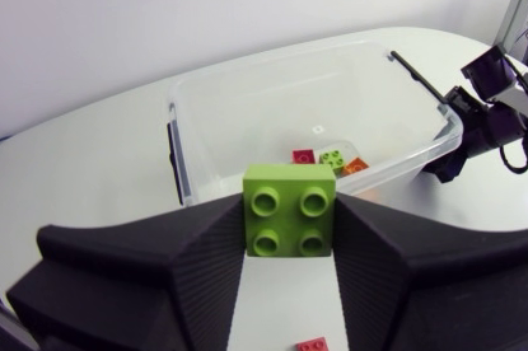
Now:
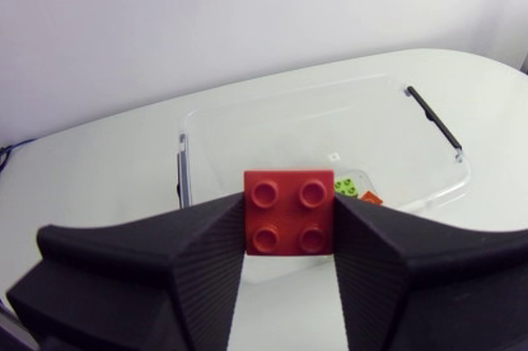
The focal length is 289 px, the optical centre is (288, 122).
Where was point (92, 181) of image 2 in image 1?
[75, 171]
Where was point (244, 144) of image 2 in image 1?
[233, 114]
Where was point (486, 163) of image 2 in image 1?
hidden
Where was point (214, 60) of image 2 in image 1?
[192, 41]
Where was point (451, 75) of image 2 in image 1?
[426, 50]
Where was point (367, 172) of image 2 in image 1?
[352, 141]
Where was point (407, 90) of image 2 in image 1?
[391, 55]
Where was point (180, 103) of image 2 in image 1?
[159, 87]
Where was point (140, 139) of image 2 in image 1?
[122, 124]
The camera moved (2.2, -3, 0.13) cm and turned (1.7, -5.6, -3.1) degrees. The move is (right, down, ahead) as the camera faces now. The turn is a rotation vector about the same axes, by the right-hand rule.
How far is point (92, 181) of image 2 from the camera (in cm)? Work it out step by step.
Same point in image 1: (75, 171)
Lens distortion: too large to triangulate
Depth by eye ≈ 45.2 cm
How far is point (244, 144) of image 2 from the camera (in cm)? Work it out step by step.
Same point in image 1: (233, 114)
Lens distortion: small
With the camera's turn undone = (233, 114) rotated by (-1.7, 5.6, 3.1) degrees = (262, 120)
Parallax in y = 120 - 144 = -24 px
Pixels from centre = 120 - 122 = -2 px
Depth = (focal length × move down - pixels from centre × move ahead) / parallax = (289 × (-3) - (-2) × 0.13) / (-24) = (-867 - (-0.26)) / (-24) = -866.74 / (-24) = 36.1 cm
